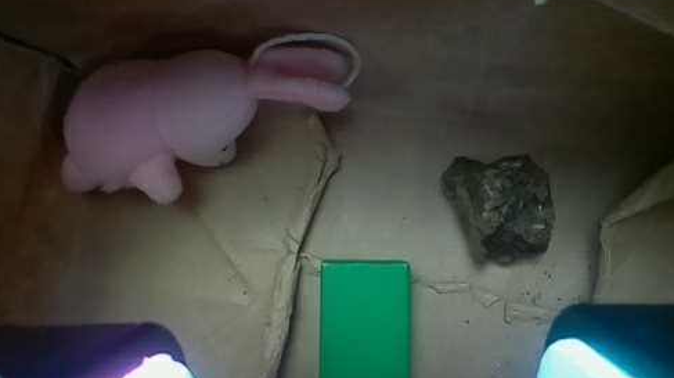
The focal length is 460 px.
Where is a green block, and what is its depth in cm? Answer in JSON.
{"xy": [366, 355], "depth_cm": 15.6}
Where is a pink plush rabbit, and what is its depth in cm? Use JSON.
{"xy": [183, 122], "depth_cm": 14.3}
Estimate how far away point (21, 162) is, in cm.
15.4
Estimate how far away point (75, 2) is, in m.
0.119
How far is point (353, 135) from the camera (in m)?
0.175
